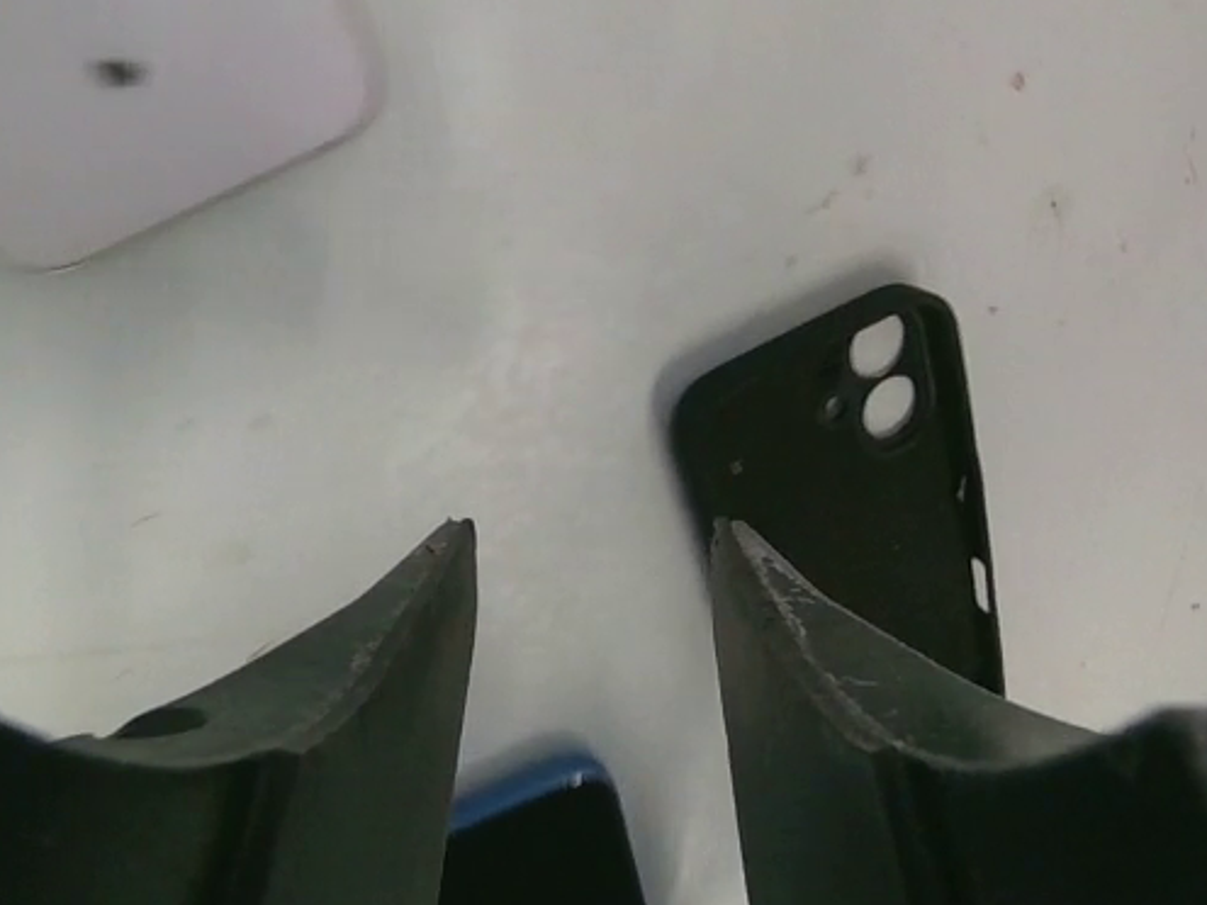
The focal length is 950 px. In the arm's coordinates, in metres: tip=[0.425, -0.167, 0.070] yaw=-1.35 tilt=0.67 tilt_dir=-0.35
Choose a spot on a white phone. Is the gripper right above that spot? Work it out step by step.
White phone: pixel (86, 35)
Spot straight below the gripper: (482, 428)
Gap right in the picture: about -0.061 m
Gap up in the picture: about 0.075 m
Picture right, in the arm's axes = (cos(yaw), sin(yaw)) = (cos(-1.35), sin(-1.35)) = (0.219, -0.976)
Picture up, in the arm's axes = (-sin(yaw), cos(yaw)) = (0.976, 0.219)
Move = gap right * picture right + gap up * picture up = -0.061 * (0.219, -0.976) + 0.075 * (0.976, 0.219) = (0.060, 0.076) m
Target = tip + move = (0.425, -0.167) + (0.060, 0.076) = (0.485, -0.091) m
Length of the move = sqrt(0.060^2 + 0.076^2) = 0.097 m
Lined up (within 0.02 m)? 0.097 >= 0.02, so no
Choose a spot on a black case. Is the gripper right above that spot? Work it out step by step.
Black case: pixel (852, 485)
Spot straight below the gripper: (482, 428)
Gap right in the picture: about 0.093 m
Gap up in the picture: about -0.026 m
Picture right, in the arm's axes = (cos(yaw), sin(yaw)) = (cos(-1.35), sin(-1.35)) = (0.219, -0.976)
Picture up, in the arm's axes = (-sin(yaw), cos(yaw)) = (0.976, 0.219)
Move = gap right * picture right + gap up * picture up = 0.093 * (0.219, -0.976) + (-0.026) * (0.976, 0.219) = (-0.005, -0.096) m
Target = tip + move = (0.425, -0.167) + (-0.005, -0.096) = (0.420, -0.263) m
Length of the move = sqrt((-0.005)^2 + (-0.096)^2) = 0.096 m
Lined up (within 0.02 m)? 0.096 >= 0.02, so no
